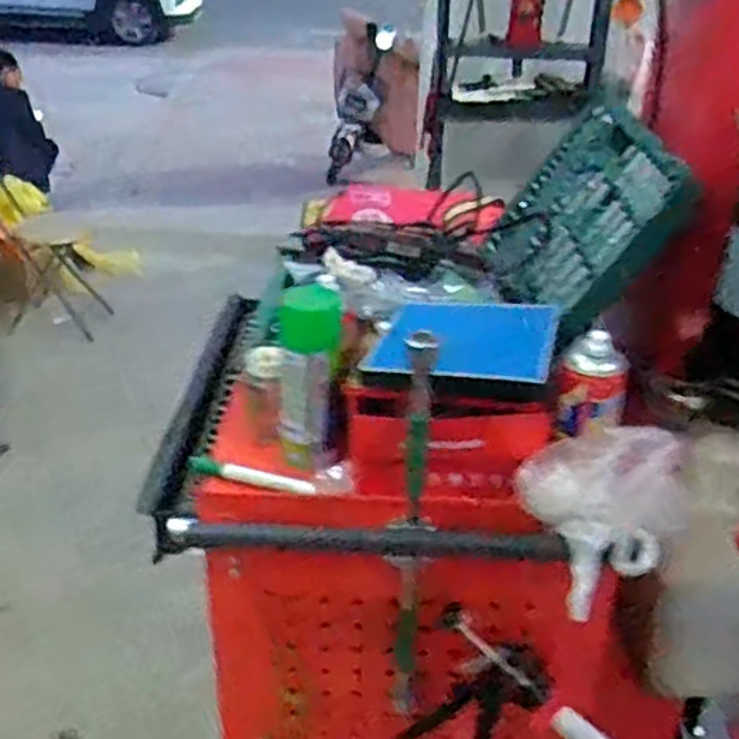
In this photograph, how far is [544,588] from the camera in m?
0.90

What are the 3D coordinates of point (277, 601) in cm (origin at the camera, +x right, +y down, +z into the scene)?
(-10.3, 26.1, 94.7)

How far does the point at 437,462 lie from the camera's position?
0.87m

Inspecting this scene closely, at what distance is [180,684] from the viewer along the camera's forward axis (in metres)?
1.94

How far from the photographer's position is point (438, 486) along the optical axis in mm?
864

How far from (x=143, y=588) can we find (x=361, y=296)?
1366 millimetres

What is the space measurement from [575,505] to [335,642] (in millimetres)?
354

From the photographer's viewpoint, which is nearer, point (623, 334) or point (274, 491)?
point (274, 491)

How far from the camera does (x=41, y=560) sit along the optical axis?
6.932 ft

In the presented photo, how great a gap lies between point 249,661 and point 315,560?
191 millimetres

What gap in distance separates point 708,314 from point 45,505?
1.75 m

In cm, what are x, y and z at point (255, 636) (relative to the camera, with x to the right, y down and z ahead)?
(-13.3, 31.0, 97.7)

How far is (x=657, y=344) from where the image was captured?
1044mm

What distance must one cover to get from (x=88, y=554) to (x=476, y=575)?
60.05 inches

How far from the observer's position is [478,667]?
37.17 inches

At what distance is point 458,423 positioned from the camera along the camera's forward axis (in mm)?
864

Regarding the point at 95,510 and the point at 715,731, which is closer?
the point at 715,731

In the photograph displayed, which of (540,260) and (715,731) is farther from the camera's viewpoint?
(715,731)

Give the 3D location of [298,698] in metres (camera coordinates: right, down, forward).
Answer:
(-0.084, 0.394, 1.007)

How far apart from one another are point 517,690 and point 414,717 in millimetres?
138

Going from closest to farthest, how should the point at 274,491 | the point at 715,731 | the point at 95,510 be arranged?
1. the point at 274,491
2. the point at 715,731
3. the point at 95,510

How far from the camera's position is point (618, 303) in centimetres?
106.6

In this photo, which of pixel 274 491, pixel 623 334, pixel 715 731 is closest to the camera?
pixel 274 491
